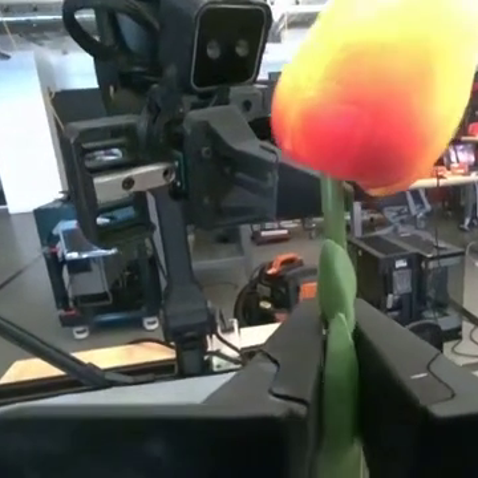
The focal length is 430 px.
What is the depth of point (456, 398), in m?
0.060
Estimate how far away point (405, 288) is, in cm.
234.7
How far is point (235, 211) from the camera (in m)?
0.211
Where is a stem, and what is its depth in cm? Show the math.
Location: (328, 187)
Opposite edges: (332, 179), (334, 240)
Size in pixels = sqrt((334 - 332)^2 + (240 - 179)^2) = 61 px
Actual size ≈ 1.4 cm
Depth = focal length * actual size / size in pixels = 430 * 1.4 / 61 = 9.9 cm
